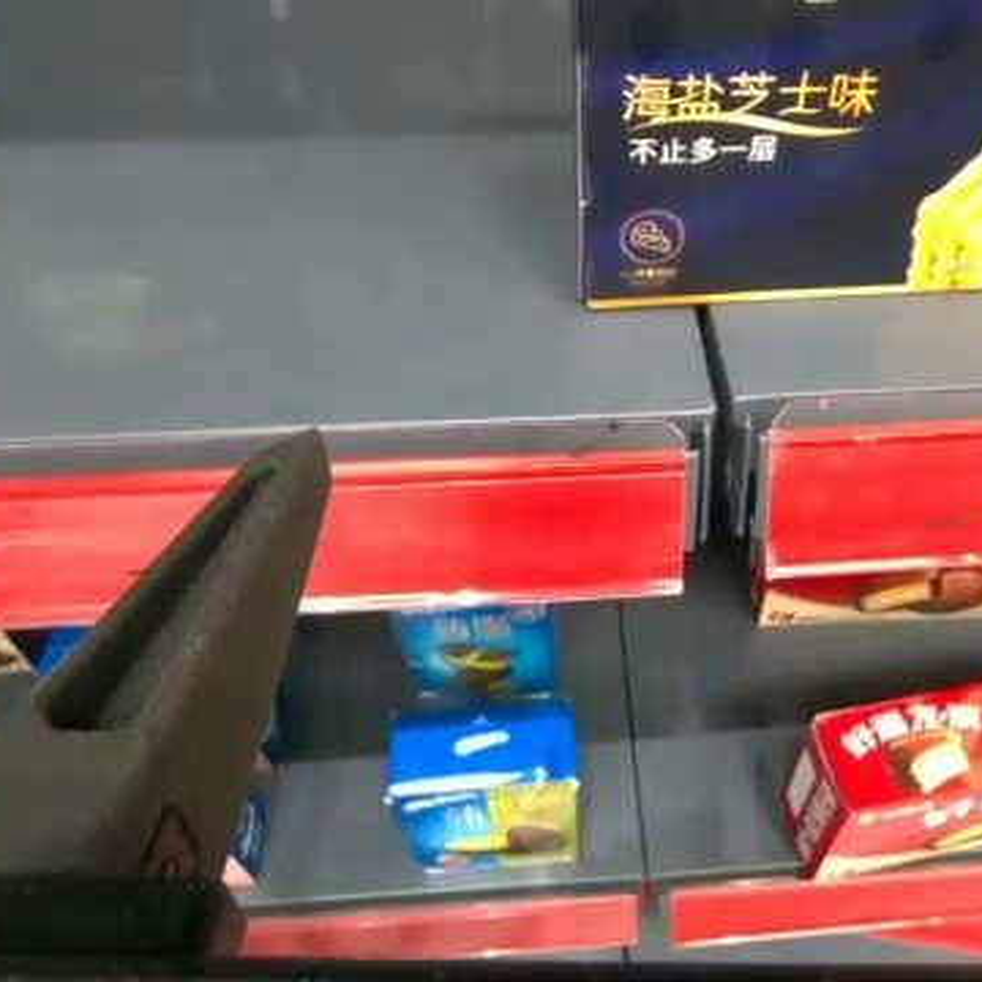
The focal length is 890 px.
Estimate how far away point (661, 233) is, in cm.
22.6
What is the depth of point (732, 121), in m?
0.205
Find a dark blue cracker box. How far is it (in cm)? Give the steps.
Location: (484, 762)
Edges: (388, 794), (575, 779)
Apparent size = √((575 - 388)² + (794 - 779)²) = 188 px
Actual size ≈ 9.4 cm
Distance = focal length × actual size / apparent size = 890 × 9.4 / 188 = 44.5 cm
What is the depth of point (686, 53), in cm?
19.2
